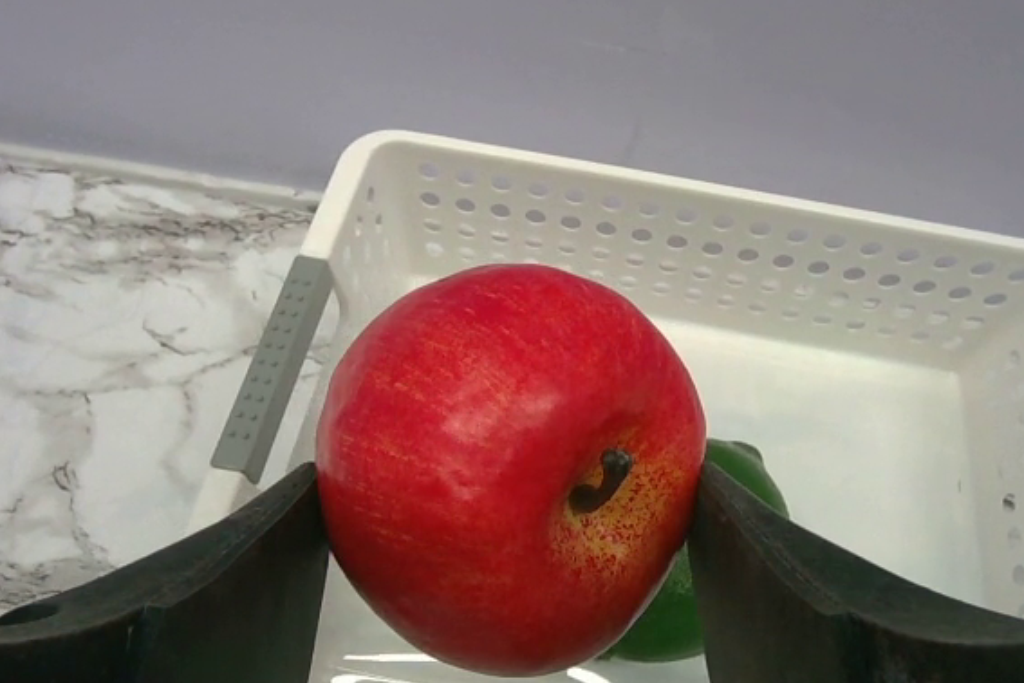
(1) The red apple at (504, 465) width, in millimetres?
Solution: 68 millimetres
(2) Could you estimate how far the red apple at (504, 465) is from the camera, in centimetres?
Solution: 10.7 centimetres
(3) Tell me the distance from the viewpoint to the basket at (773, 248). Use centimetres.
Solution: 28.8 centimetres
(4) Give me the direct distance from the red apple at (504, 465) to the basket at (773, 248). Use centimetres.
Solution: 21.8 centimetres
